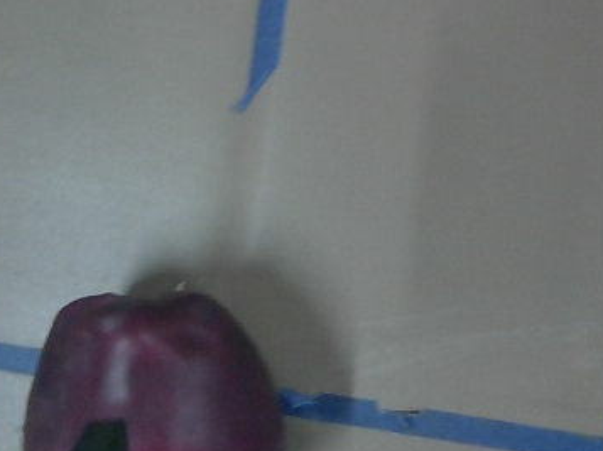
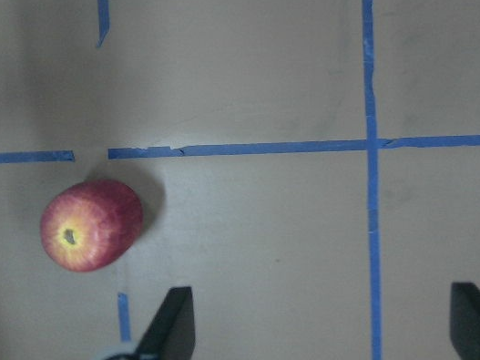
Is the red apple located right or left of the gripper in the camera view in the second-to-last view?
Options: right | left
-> left
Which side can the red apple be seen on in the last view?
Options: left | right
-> left
